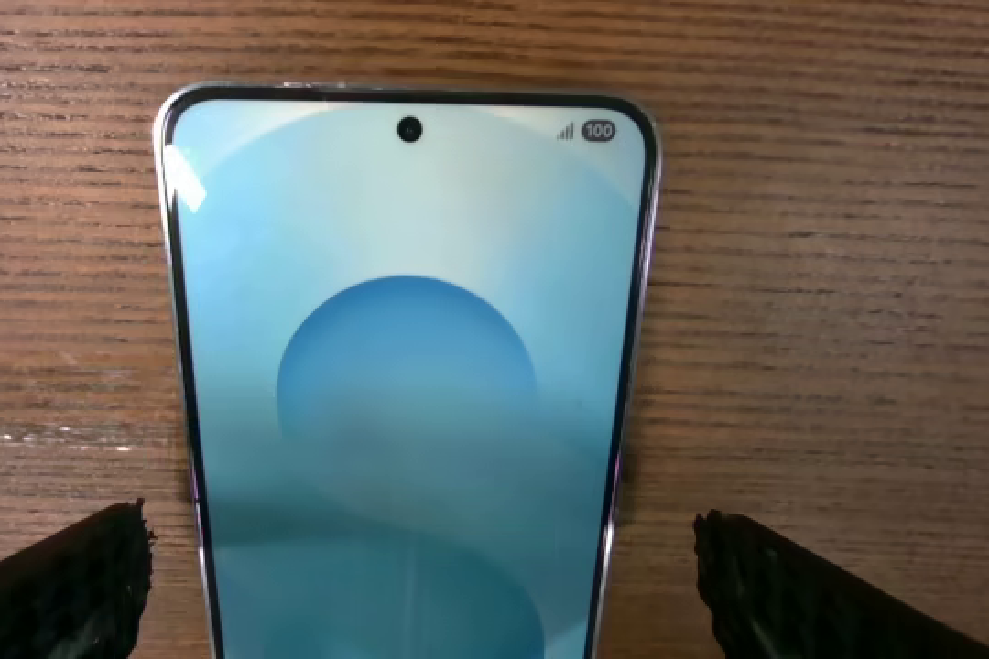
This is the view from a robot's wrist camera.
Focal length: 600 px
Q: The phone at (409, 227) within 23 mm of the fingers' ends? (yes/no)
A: no
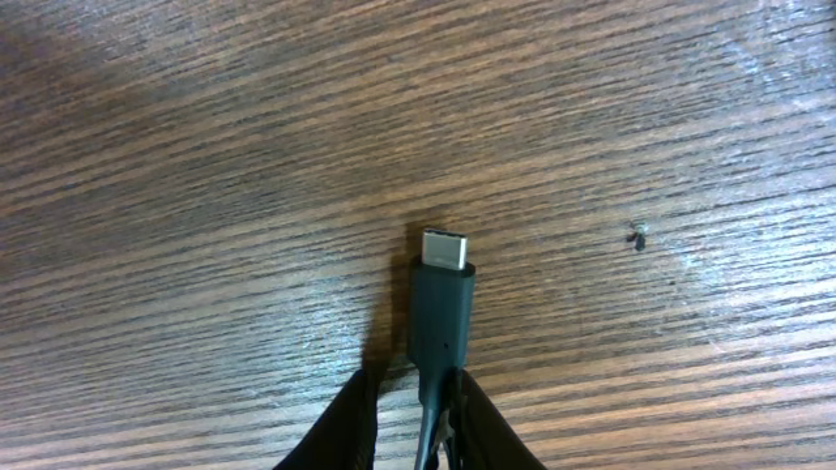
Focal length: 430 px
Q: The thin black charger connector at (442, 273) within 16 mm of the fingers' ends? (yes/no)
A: no
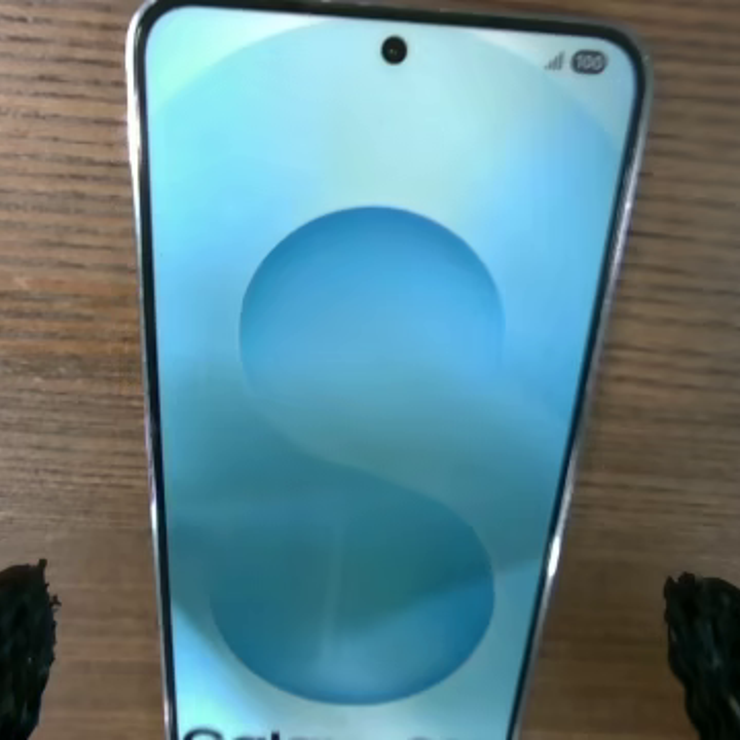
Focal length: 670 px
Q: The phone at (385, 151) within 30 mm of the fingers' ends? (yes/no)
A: no
